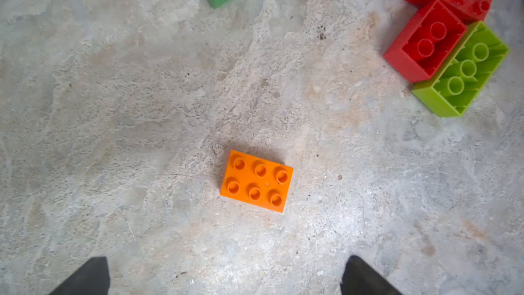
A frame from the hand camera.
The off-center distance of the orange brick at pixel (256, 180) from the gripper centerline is 2.2 cm right.
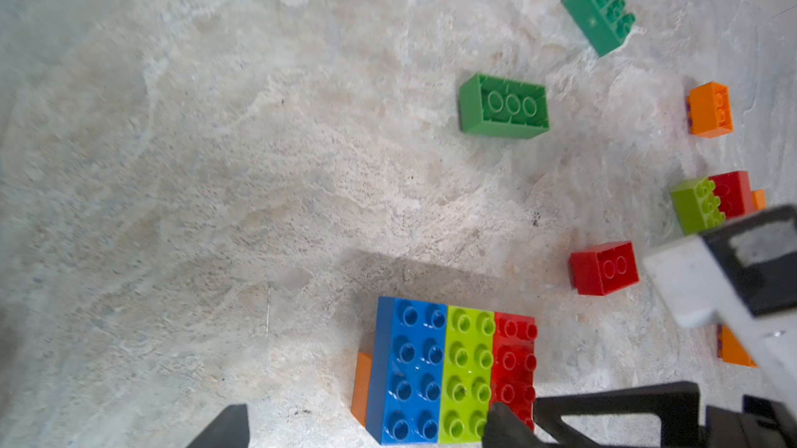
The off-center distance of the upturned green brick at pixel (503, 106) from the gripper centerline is 9.3 cm right.
